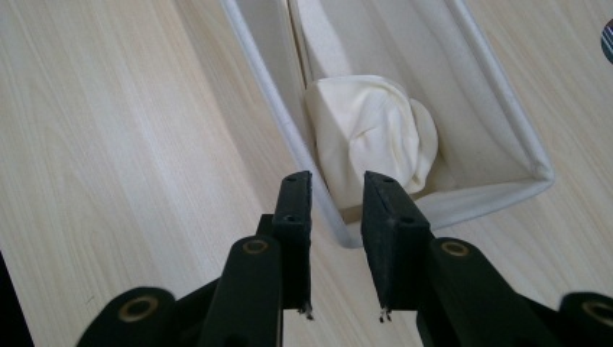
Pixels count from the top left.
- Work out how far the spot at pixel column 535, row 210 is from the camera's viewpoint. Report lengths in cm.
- 23.6 cm
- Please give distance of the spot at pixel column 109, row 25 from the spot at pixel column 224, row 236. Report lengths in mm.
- 203 mm
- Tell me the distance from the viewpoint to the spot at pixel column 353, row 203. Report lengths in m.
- 0.193 m
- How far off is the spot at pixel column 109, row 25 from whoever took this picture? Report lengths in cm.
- 26.3 cm
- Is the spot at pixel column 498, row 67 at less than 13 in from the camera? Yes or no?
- Yes
